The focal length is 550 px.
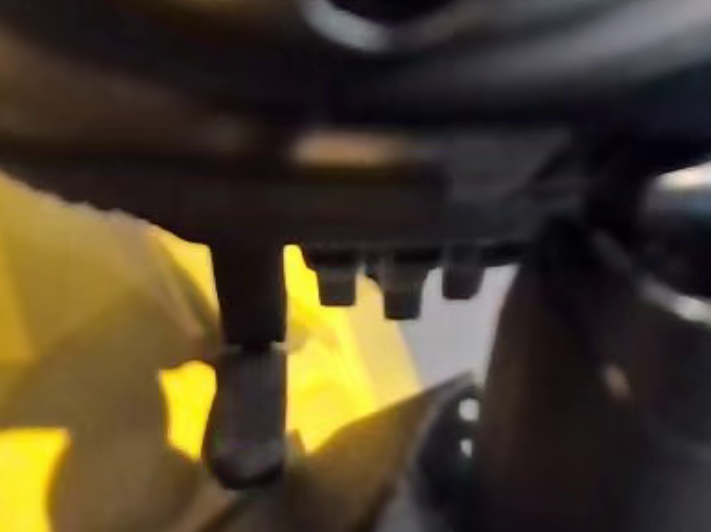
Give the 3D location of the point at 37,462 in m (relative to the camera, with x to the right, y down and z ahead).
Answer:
(-0.049, 0.030, 0.081)

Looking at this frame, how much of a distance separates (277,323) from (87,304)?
0.035 meters

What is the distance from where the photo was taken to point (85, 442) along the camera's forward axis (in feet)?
0.294

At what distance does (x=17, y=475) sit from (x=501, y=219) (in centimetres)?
7.7

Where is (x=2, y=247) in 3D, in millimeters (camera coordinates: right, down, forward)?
(-58, -3, 93)

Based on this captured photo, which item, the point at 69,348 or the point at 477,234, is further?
the point at 69,348

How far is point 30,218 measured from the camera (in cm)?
10.0

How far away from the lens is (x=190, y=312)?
13.1 cm

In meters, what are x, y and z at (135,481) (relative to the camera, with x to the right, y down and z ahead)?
(-0.040, 0.039, 0.094)

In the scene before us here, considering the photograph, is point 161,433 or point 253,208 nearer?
point 253,208

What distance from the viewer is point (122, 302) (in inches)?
4.39

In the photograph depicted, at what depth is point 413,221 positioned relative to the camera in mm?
64

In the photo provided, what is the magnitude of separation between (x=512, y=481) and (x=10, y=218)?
9.1cm

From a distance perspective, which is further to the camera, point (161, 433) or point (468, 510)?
point (161, 433)

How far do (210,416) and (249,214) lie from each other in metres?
0.054

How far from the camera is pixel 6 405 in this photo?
0.081 metres

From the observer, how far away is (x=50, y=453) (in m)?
0.083

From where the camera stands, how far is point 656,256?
0.053 meters

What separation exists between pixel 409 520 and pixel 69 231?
82 mm

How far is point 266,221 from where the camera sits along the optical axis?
0.216 feet
